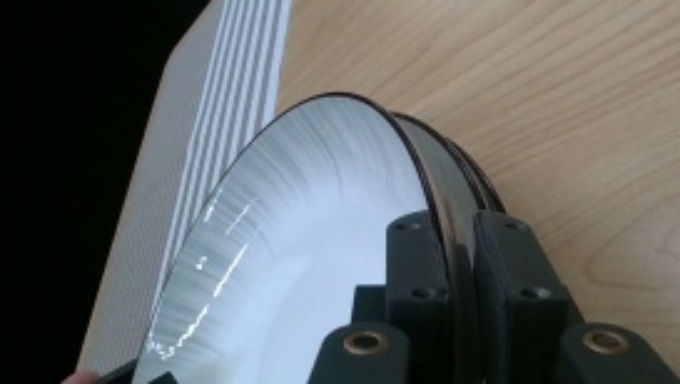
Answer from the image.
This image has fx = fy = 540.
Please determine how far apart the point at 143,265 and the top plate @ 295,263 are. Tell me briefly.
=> Estimated: 12.5 inches.
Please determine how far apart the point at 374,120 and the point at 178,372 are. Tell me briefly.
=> Estimated: 5.2 inches.
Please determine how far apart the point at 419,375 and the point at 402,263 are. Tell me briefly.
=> Estimated: 0.7 inches.
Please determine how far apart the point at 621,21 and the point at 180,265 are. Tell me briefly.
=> Estimated: 7.4 inches.
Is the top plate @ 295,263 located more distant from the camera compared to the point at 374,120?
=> yep
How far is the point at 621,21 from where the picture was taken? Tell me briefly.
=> Estimated at 6.4 inches.
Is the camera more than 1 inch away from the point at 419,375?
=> yep
